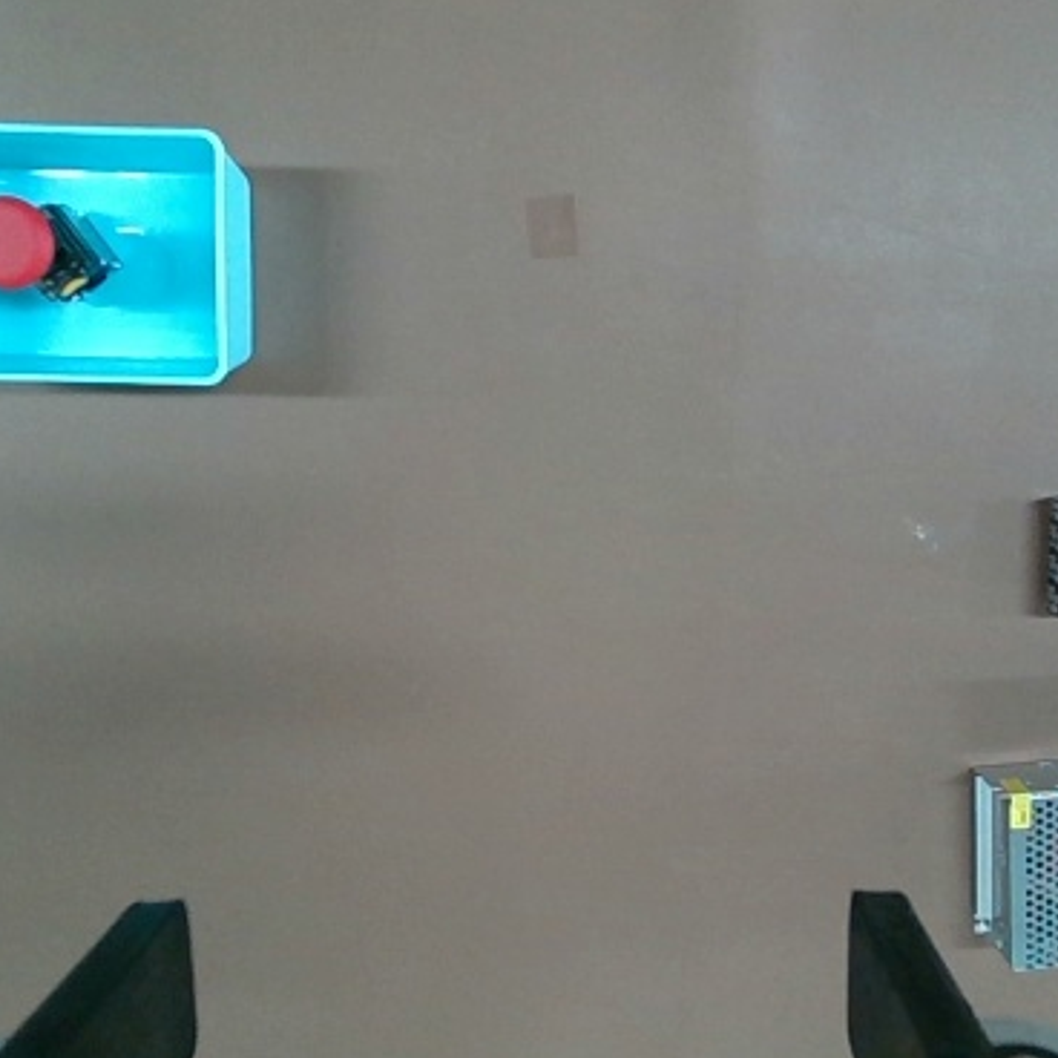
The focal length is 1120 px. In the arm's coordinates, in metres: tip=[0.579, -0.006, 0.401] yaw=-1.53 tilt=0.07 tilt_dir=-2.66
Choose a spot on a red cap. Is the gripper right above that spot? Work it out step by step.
Red cap: pixel (4, 237)
Where the gripper would land: (553, 499)
Offset right in the picture ≈ -0.227 m
Offset up in the picture ≈ 0.129 m
Picture right, in the arm's axes = (cos(yaw), sin(yaw)) = (cos(-1.53), sin(-1.53)) = (0.041, -0.999)
Picture up, in the arm's axes = (-sin(yaw), cos(yaw)) = (0.999, 0.041)
Move = offset right × picture right + offset up × picture up = -0.227 × (0.041, -0.999) + 0.129 × (0.999, 0.041) = (0.120, 0.232) m
New position = tip + move = (0.579, -0.006) + (0.120, 0.232) = (0.699, 0.226) m
Distance to move = √(0.120² + 0.232²) = 0.261 m
Lined up (within 0.02 m)? 0.261 ≥ 0.02, so no
